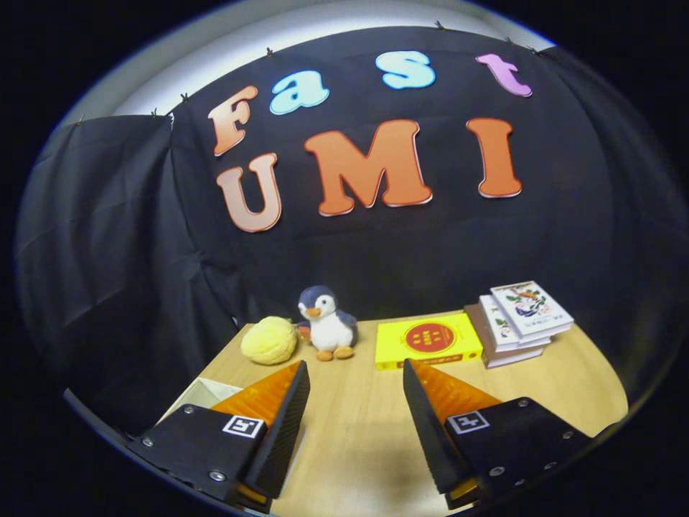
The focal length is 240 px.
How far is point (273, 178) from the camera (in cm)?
75.0
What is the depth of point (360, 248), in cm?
78.1
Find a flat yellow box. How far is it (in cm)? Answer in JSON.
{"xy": [428, 339], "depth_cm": 52.4}
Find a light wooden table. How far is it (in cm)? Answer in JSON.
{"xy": [352, 431], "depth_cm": 34.2}
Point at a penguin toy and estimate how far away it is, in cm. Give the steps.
Pixel: (326, 323)
Opposite edges: (309, 329), (350, 314)
Apparent span = sqrt((350 - 309)**2 + (329 - 314)**2) = 44 px
Actual span ~ 11.6 cm
Distance = focal length * actual span / apparent span = 240 * 11.6 / 44 = 63.3 cm
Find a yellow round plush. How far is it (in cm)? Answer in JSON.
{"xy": [270, 341], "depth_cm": 56.7}
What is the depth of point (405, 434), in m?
0.314
